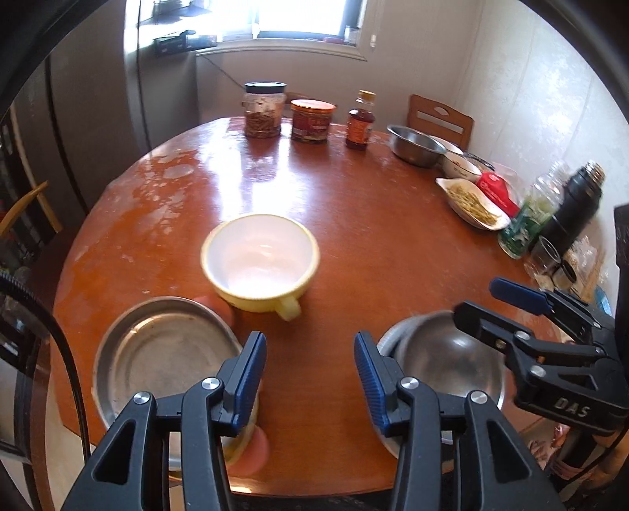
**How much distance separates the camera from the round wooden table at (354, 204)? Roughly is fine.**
~15 inches

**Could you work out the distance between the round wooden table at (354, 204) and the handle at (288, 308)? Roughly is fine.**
~9 inches

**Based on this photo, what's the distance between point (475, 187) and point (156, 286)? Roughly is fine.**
~26 inches

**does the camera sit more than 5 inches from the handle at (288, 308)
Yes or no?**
yes

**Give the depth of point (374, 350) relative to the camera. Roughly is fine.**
~4 inches

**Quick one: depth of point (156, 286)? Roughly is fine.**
~9 inches

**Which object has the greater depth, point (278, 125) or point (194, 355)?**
point (278, 125)

